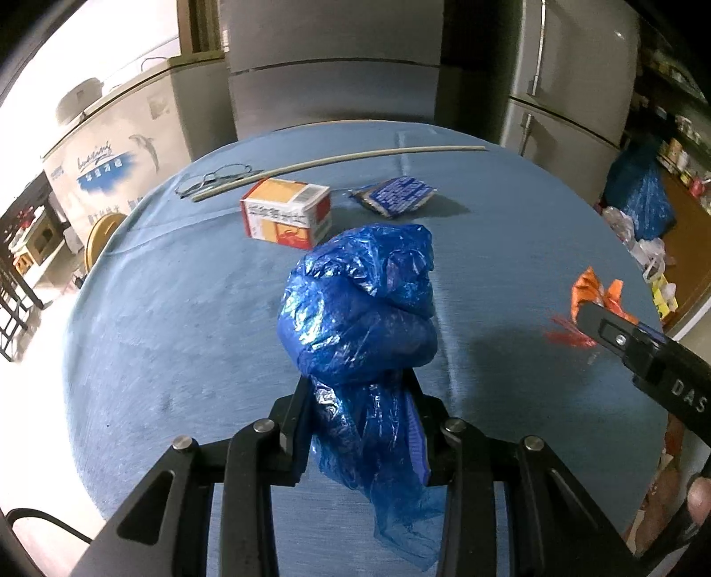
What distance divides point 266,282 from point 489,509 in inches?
8.88

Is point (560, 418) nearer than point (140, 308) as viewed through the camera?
Yes

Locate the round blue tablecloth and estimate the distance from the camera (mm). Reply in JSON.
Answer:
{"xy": [178, 355], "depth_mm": 184}

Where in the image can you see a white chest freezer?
(111, 151)

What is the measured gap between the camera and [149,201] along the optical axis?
1.131ft

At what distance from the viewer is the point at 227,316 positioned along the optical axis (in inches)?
8.18

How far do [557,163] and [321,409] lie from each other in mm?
1005

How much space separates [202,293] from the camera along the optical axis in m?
0.22

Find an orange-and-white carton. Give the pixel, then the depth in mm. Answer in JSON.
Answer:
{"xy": [287, 213], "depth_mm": 228}

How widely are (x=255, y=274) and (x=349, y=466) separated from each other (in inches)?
7.56

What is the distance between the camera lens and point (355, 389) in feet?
0.31

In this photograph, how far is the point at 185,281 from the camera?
23.3 centimetres

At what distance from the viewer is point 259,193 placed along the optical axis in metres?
0.24

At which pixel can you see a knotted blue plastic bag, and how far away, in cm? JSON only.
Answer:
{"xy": [360, 320], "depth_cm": 8.9}

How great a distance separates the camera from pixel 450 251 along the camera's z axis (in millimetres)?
253

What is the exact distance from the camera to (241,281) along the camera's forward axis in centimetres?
23.1

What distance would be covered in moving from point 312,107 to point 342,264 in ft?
2.35

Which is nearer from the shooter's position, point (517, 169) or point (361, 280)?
point (361, 280)

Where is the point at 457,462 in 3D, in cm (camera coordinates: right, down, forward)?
(2.7, 4.2, 6.1)

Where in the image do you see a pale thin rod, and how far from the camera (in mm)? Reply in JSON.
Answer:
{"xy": [337, 158], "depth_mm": 382}

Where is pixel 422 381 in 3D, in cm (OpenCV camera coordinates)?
(4.5, 5.1, 17.5)

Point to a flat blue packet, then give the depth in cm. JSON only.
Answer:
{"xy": [393, 195], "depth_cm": 27.9}
